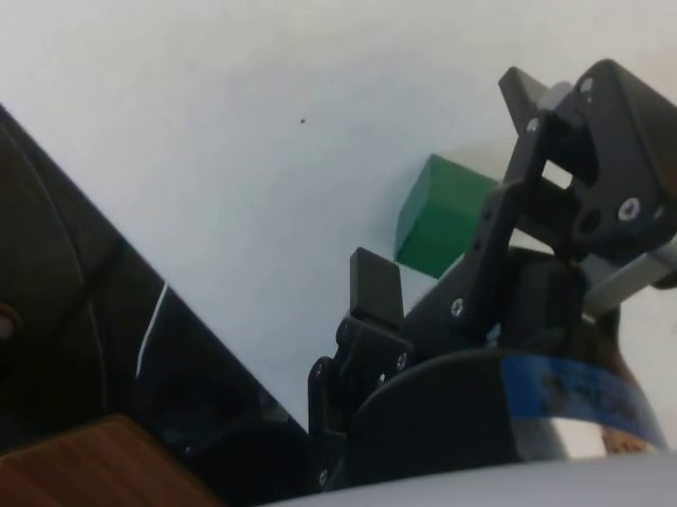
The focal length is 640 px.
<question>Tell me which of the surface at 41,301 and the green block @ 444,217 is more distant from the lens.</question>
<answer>That's the surface at 41,301.</answer>
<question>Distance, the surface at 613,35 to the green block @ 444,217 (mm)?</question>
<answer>I get 122 millimetres.</answer>
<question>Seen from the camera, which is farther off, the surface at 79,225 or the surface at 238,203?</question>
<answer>the surface at 79,225</answer>
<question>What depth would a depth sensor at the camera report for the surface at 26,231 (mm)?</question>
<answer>It's roughly 1552 millimetres from the lens.</answer>
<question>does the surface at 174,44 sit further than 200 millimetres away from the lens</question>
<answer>yes</answer>
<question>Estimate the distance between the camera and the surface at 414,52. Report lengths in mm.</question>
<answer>It's roughly 344 millimetres from the lens.</answer>
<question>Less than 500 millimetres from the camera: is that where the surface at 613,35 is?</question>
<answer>yes</answer>
